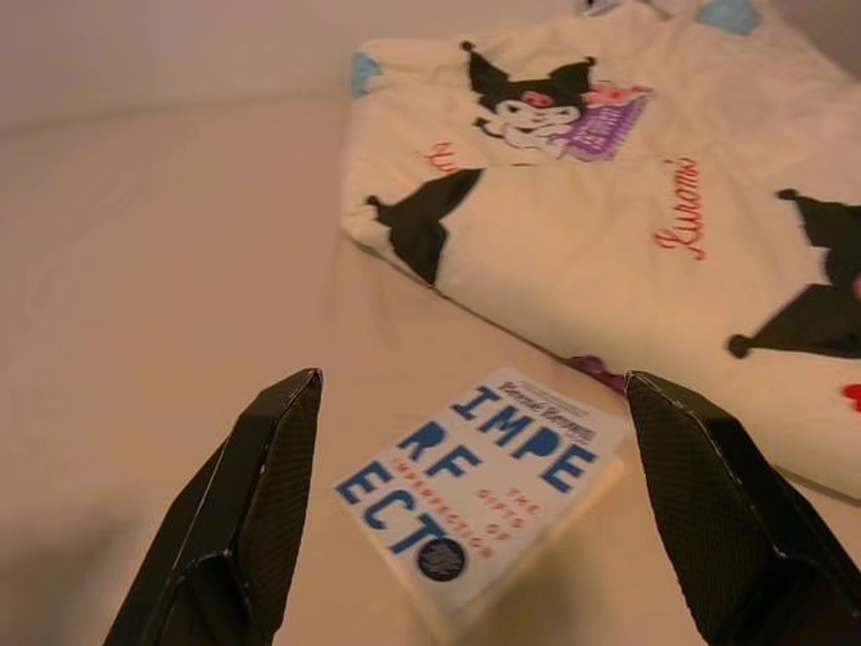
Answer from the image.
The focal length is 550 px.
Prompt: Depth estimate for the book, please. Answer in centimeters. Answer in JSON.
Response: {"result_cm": 40.3}

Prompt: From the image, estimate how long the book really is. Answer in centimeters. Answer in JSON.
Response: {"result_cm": 19.0}

